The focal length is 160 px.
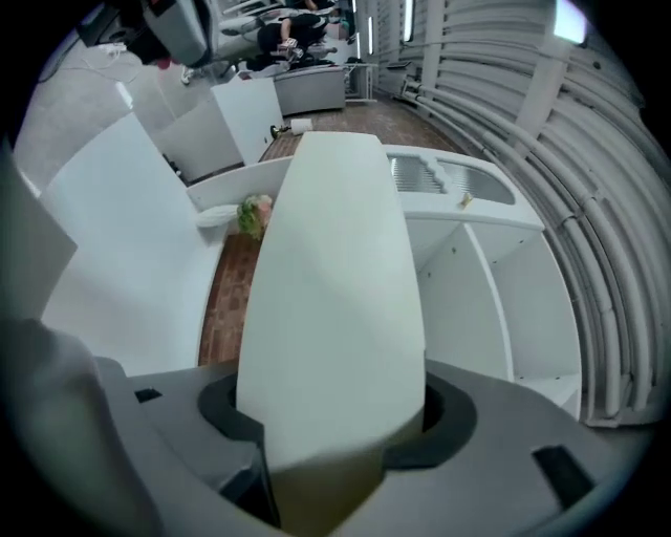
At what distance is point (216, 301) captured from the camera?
0.53 meters

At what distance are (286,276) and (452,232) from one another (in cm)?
36.7

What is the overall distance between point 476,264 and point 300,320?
1.061 feet

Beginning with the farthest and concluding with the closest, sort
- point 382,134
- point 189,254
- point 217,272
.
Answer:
point 382,134 > point 217,272 > point 189,254

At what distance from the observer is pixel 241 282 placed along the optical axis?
55.9 cm

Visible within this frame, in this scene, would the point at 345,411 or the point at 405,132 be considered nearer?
the point at 345,411

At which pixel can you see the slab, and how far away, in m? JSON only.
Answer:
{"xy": [337, 263], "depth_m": 0.068}

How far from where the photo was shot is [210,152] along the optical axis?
2.389 ft

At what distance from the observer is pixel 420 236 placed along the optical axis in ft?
1.04

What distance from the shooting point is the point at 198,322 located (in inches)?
17.98

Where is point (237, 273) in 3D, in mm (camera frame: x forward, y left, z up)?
(578, 397, -18)

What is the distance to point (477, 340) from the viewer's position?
0.22 metres

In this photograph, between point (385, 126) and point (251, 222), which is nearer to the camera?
point (251, 222)

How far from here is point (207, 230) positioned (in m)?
0.58

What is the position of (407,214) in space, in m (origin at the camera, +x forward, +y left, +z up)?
(0.263, -0.128, 0.098)

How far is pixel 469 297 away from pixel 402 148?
0.40m

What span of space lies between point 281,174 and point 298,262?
0.54 metres

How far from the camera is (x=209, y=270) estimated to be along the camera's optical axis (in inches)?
22.00
